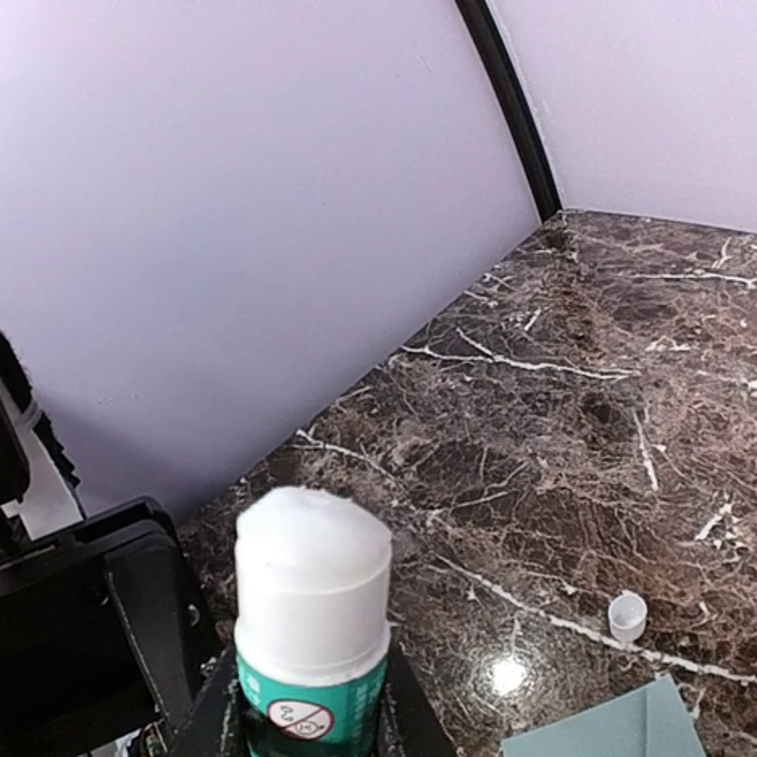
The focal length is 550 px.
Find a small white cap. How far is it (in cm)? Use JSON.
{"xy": [313, 552], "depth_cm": 6.5}
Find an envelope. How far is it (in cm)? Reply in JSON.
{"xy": [639, 733], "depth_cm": 23.2}
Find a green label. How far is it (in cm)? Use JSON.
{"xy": [317, 730], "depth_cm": 7.0}
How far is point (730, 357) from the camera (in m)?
0.391
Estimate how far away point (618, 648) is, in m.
0.280
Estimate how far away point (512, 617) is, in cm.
33.6
